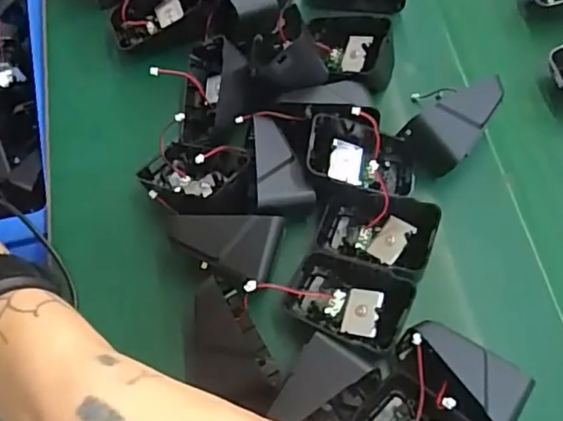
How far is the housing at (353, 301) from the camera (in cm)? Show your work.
Edges: (292, 278), (405, 321)
Real size ≈ 6.8 cm
Size in pixels = √((405 − 292)² + (321 − 278)²) = 121 px
Focal length ≈ 570 px
Distance = focal length × real size ÷ size in pixels = 570 × 6.8 ÷ 121 = 32.0 cm
